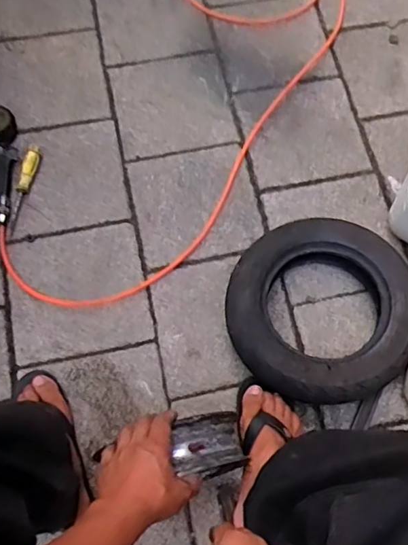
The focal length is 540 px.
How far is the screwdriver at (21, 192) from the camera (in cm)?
104.9
